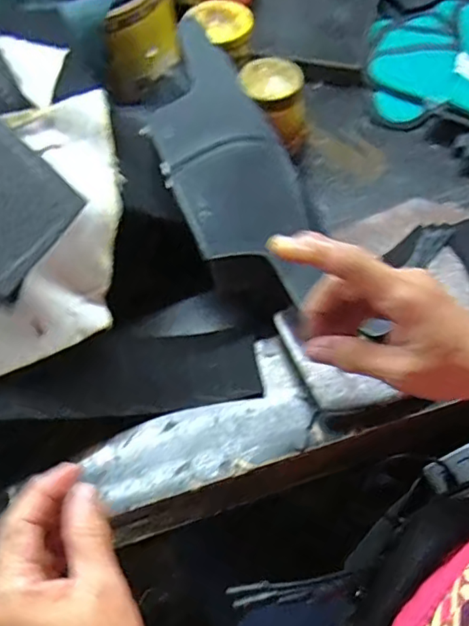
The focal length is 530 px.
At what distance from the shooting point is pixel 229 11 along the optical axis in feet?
1.785

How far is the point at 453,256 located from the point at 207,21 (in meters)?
0.303

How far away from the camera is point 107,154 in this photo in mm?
403

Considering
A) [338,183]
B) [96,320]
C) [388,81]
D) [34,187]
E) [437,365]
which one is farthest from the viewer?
[388,81]

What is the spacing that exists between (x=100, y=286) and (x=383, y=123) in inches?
14.35

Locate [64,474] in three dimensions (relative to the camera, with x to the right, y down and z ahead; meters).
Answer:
(-0.094, 0.092, 0.290)

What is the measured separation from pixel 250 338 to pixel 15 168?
0.207m

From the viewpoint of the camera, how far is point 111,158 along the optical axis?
15.90 inches

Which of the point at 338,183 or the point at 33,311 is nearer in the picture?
the point at 33,311

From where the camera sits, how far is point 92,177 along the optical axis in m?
0.404

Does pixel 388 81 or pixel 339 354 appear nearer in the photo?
pixel 339 354

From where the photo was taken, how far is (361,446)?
0.452 metres

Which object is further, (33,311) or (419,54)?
(419,54)

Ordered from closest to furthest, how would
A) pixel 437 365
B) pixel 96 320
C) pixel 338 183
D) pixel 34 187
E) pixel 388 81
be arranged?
pixel 437 365, pixel 34 187, pixel 96 320, pixel 338 183, pixel 388 81

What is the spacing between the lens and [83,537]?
27.4 centimetres

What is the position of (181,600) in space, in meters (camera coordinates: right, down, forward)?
(-0.107, 0.570, 0.967)

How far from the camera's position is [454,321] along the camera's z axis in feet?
1.001

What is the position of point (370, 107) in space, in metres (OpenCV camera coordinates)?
(0.146, -0.207, 0.613)

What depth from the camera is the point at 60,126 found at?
403mm

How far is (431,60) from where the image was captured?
0.626m

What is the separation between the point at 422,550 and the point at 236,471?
0.517ft

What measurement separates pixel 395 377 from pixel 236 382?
163 mm

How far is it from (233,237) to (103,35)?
0.257 meters
